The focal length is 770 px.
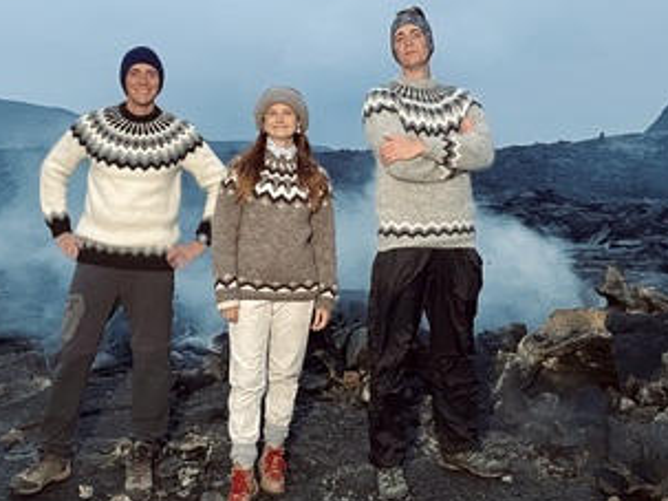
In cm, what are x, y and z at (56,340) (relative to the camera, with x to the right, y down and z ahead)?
(-276, 90, 761)

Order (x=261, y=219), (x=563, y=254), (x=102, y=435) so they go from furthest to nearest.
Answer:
(x=563, y=254) > (x=102, y=435) > (x=261, y=219)

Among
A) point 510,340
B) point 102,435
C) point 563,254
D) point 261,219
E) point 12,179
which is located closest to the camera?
point 261,219

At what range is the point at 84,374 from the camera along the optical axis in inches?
158

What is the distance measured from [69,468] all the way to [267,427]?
3.75ft

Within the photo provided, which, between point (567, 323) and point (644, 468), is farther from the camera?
point (567, 323)

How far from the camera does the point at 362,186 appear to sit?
2375 centimetres

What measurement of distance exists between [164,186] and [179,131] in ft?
0.98

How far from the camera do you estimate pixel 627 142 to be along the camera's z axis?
3660cm

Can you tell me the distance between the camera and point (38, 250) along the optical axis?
1487 cm

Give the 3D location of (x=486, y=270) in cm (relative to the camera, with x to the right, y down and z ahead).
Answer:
(200, 26, 1009)

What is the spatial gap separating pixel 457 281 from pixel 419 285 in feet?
0.63

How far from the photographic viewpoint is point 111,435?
509 cm

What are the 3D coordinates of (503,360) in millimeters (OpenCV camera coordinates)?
(1318, 857, 5942)

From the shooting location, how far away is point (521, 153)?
109 ft

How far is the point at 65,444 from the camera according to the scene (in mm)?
4082

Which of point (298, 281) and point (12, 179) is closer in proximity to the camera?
point (298, 281)

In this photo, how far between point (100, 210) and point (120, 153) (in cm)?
31

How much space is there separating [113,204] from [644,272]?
1011cm

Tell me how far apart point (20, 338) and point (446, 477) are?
21.9 feet

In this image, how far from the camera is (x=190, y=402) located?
5588 millimetres

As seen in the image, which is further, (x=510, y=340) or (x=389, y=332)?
(x=510, y=340)

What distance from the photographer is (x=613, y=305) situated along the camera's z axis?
21.1 ft
